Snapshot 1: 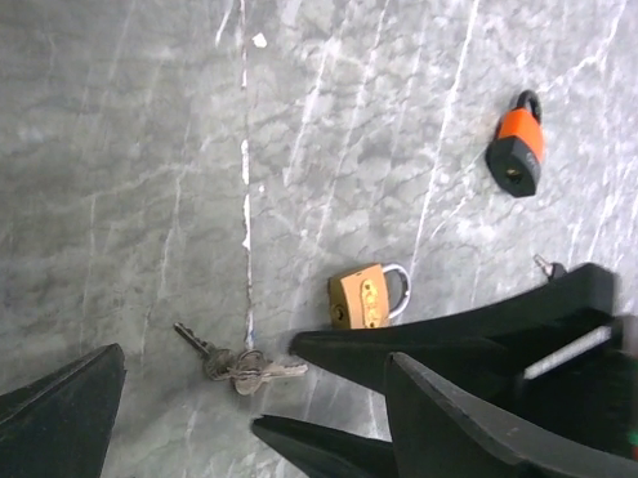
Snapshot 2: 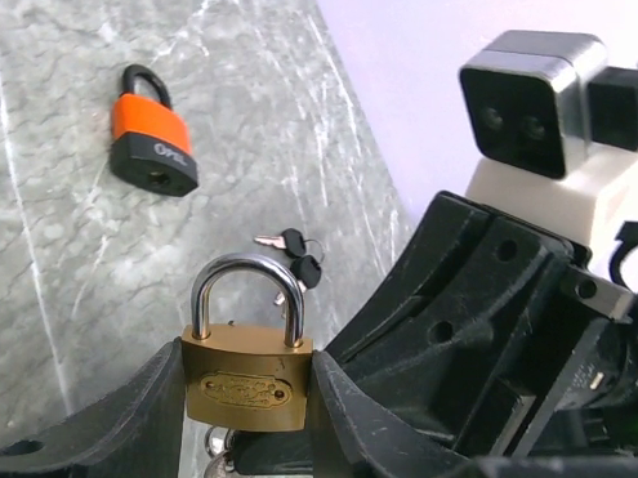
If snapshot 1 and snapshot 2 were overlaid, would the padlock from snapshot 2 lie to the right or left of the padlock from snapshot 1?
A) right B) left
B) left
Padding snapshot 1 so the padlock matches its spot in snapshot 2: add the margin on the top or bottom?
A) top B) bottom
A) top
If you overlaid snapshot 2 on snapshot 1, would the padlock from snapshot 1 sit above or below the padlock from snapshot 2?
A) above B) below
A) above
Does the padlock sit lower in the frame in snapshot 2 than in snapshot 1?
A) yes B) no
A) yes
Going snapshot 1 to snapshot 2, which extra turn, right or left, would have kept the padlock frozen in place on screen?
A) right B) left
B) left
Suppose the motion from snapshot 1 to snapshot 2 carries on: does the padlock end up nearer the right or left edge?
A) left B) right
A) left
